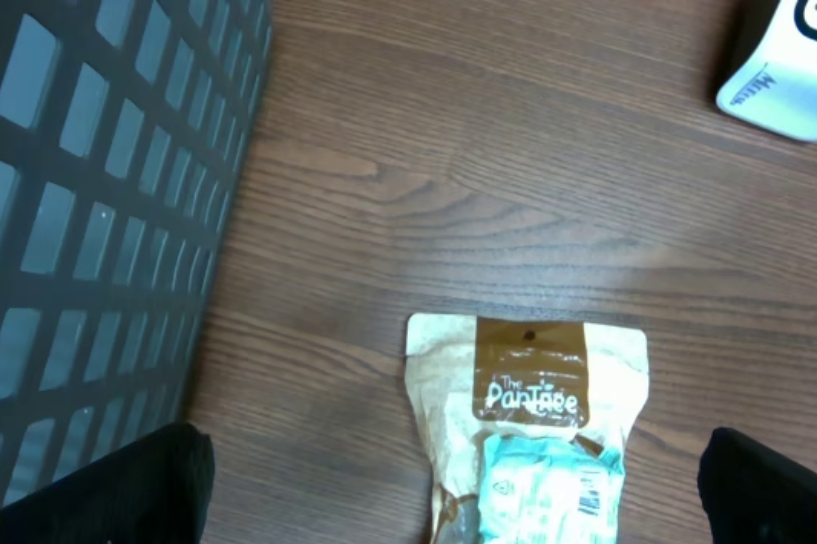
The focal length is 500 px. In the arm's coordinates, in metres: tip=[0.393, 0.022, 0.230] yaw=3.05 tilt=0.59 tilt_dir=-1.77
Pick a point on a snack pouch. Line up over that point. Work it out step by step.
Snack pouch: at (528, 389)
Where the gripper would land: (418, 375)
Offset right in the image ≈ 0.065 m
Offset up in the image ≈ -0.007 m
Image right, in the arm's axes = (cos(yaw), sin(yaw)) = (cos(3.05), sin(3.05)) = (-0.996, 0.091)
Image up, in the arm's axes = (-sin(yaw), cos(yaw)) = (-0.091, -0.996)
Move = offset right · image right + offset up · image up = 0.065 · (-0.996, 0.091) + (-0.007) · (-0.091, -0.996) = (-0.064, 0.013) m
Goal = tip + move = (0.393, 0.022) + (-0.064, 0.013) = (0.329, 0.035) m
Length of the move = √((-0.064)² + 0.013²) = 0.065 m
Lined up before moving (within 0.02 m)? 0.065 ≥ 0.02, so no
